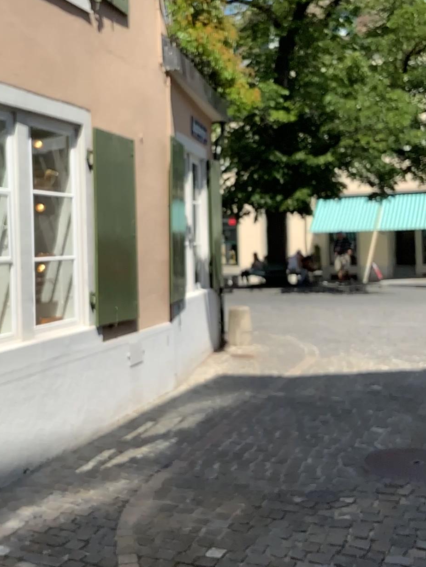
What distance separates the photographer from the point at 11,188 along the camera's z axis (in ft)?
15.7

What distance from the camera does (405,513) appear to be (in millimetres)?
3977

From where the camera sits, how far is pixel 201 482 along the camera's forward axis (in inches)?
176

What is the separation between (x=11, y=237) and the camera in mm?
4783

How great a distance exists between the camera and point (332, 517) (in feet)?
12.9

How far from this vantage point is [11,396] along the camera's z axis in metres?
4.47

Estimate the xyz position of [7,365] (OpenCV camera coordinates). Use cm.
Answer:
(-120, 48, 435)

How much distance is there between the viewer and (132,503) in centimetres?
414

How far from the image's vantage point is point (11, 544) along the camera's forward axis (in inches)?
142

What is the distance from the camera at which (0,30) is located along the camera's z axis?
444 cm

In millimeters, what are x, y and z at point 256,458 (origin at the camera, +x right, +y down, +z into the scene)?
(279, 1128, 4888)
